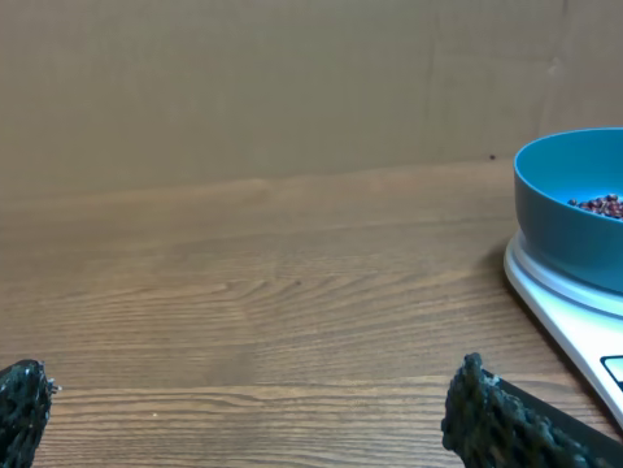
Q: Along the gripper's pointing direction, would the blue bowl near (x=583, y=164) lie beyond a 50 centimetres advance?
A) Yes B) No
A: B) No
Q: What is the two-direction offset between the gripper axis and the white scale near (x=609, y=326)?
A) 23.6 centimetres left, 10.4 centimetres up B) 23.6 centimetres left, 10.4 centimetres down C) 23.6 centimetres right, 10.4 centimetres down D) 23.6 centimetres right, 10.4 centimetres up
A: C) 23.6 centimetres right, 10.4 centimetres down
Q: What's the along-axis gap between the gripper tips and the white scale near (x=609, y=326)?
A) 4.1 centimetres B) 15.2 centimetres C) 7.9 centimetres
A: B) 15.2 centimetres
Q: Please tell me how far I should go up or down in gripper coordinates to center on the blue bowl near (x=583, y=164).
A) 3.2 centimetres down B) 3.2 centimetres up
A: A) 3.2 centimetres down
